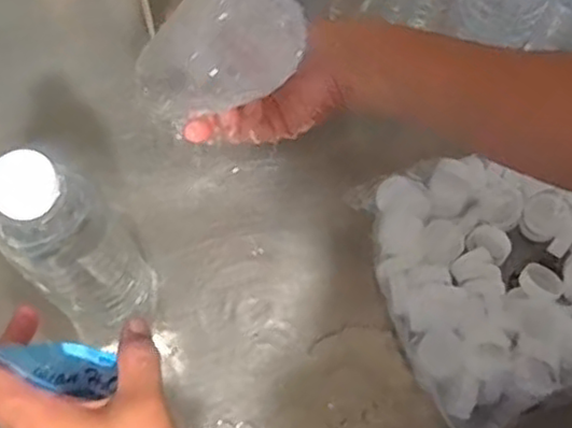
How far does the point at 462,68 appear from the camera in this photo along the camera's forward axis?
1.300 feet

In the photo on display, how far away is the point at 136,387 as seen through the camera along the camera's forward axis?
35.0 centimetres

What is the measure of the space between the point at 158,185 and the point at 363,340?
19.6 centimetres

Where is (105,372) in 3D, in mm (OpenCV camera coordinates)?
(-96, 85, 388)

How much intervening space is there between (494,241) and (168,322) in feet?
0.80

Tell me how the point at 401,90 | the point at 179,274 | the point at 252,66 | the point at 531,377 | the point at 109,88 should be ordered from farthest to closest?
the point at 109,88
the point at 179,274
the point at 531,377
the point at 401,90
the point at 252,66

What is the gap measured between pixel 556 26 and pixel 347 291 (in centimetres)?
31.0

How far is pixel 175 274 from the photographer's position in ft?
1.74

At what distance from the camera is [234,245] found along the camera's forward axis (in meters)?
0.54

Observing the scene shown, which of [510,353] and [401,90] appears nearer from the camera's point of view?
[401,90]

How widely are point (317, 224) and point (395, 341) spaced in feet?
0.35

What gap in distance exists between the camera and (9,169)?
0.33 m

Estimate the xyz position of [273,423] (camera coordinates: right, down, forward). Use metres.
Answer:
(-0.008, 0.142, 0.491)

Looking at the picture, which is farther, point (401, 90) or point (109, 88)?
point (109, 88)

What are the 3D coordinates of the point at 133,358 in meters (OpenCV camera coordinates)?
(-0.076, 0.071, 0.359)

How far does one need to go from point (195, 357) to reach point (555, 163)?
0.899 feet

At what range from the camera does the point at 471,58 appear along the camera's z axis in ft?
1.30

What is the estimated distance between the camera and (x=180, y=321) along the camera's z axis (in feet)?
1.69

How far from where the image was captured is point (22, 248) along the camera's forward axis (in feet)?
1.18

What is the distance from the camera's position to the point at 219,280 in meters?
0.53

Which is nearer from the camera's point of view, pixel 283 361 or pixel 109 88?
pixel 283 361

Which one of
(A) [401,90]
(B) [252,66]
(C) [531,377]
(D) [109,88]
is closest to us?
(B) [252,66]

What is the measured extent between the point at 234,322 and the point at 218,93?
0.22 meters
